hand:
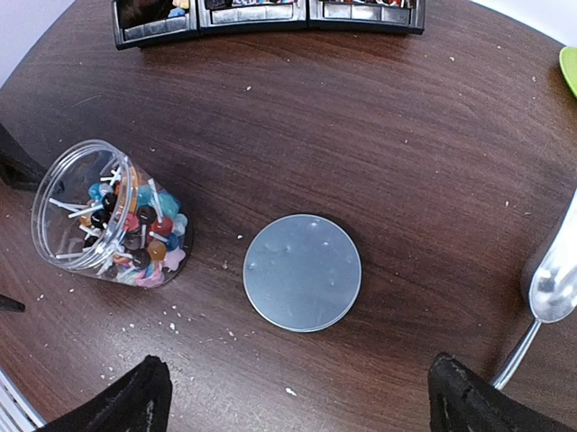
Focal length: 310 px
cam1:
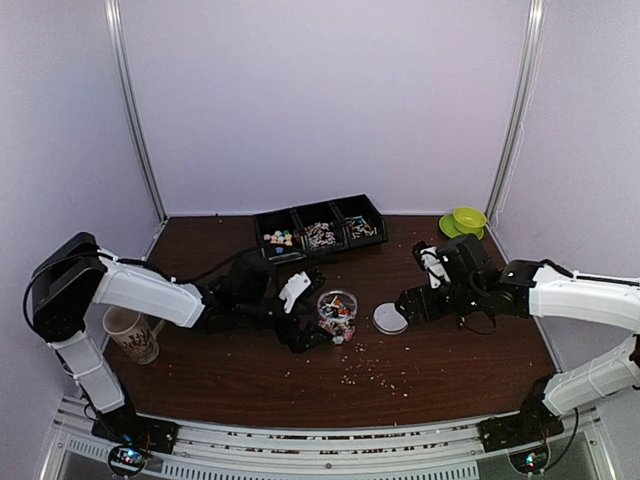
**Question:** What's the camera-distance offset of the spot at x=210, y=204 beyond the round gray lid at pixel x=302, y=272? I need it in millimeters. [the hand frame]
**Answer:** 39 millimetres

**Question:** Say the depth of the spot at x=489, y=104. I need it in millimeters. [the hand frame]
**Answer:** 256 millimetres

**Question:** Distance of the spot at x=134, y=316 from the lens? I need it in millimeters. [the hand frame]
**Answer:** 224 millimetres

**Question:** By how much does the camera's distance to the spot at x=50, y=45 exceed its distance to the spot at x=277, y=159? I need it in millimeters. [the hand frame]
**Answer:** 146 millimetres

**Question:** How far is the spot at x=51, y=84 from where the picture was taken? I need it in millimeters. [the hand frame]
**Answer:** 350 millimetres

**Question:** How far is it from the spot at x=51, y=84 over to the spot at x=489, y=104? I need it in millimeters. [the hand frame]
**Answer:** 600 millimetres

